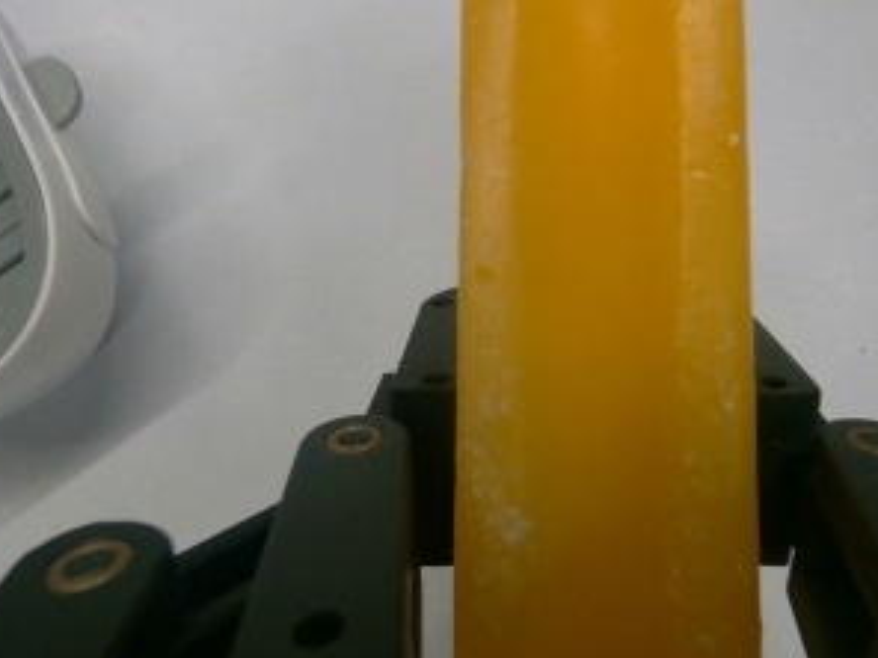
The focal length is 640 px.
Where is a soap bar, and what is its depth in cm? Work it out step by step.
Location: (603, 496)
Opposite edges: (461, 355), (751, 355)
Apparent size = 751 − 461 = 290 px
Physical size ≈ 3.3 cm
Distance = focal length × physical size / apparent size = 640 × 3.3 / 290 = 7.3 cm
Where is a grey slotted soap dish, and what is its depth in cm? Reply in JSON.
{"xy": [10, 229], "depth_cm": 15.6}
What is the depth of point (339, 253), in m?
0.201
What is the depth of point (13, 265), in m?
0.156
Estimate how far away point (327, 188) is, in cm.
20.6
